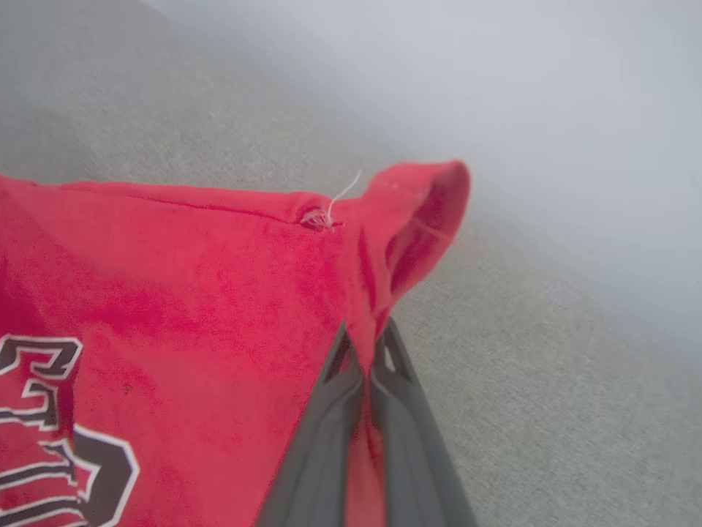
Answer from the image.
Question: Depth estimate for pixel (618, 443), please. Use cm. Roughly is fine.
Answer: 24

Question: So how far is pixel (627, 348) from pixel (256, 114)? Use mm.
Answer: 354

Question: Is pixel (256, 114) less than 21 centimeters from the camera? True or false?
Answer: false

